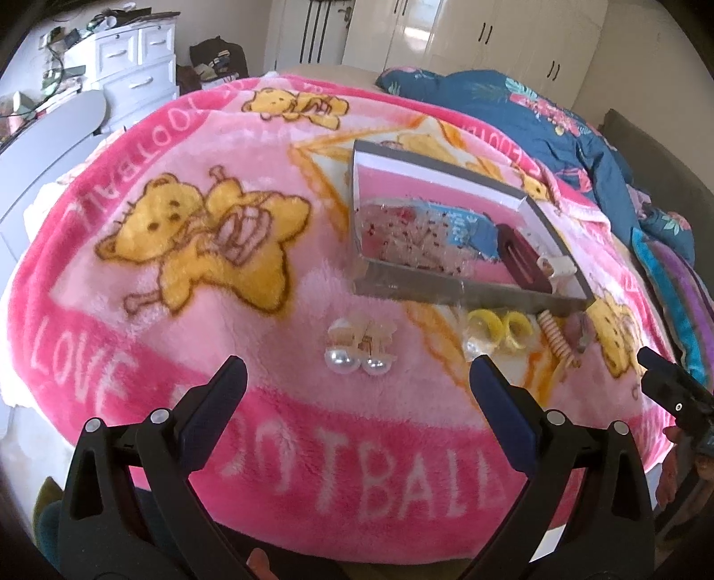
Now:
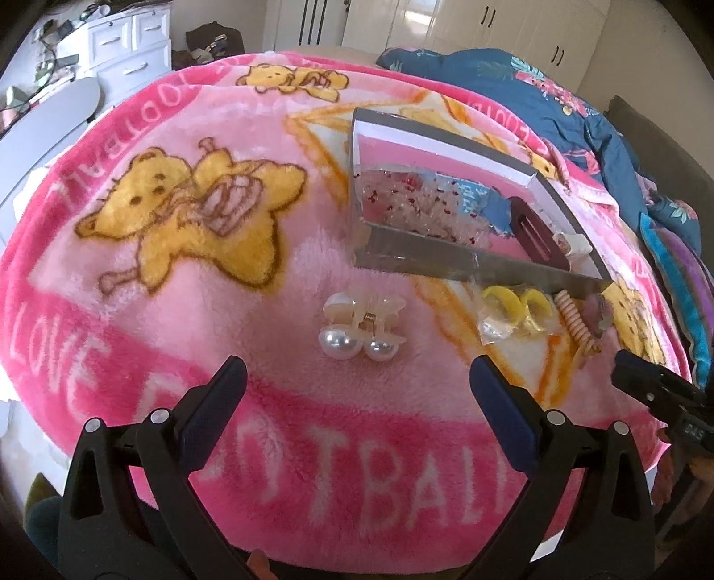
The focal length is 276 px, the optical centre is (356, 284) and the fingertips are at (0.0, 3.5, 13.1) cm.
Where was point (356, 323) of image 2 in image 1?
[355, 344]
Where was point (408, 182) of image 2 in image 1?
[403, 215]
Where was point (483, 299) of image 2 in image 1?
[468, 321]
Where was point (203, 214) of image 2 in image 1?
[219, 244]
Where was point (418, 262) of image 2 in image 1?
[409, 290]
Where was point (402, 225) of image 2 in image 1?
[396, 260]
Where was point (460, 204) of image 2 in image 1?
[450, 234]
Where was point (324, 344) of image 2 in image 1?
[329, 361]
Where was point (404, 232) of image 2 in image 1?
[397, 266]
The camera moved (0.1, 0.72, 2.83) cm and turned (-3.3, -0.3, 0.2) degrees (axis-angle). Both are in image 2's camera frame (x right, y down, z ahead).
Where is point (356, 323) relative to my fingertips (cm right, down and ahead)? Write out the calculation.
Match in image 1: (355, 344)
Lens distortion: small
Corrected for the turn = (355, 344) rotated by (3.3, 0.3, -0.2) degrees = (357, 328)
Parallax in y = 328 - 323 = 5 px, too small to triangulate
Estimated depth ≈ 14.0 cm
Right of the camera = (x - centre x) * depth / focal length = (356 - 356) * 14.0 / 276 = 0.0 cm
Down from the camera = (y - centre y) * depth / focal length = (323 - 284) * 14.0 / 276 = 2.0 cm
Offset = (right, down, depth) - fingertips = (0.0, 2.0, 14.0) - (0.0, 3.5, 13.1) = (0.0, -1.5, 0.9) cm
Between the fingers? maybe
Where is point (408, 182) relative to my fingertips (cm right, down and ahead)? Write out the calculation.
Match in image 1: (403, 215)
Lens distortion: too large to triangulate
Estimated depth ≈ 21.8 cm
Right of the camera ≈ 4.4 cm
Down from the camera ≈ -8.6 cm
Offset = (right, down, depth) - fingertips = (4.4, -8.6, 21.8) - (0.0, 3.5, 13.1) = (4.4, -12.1, 8.7) cm
Between the fingers? no
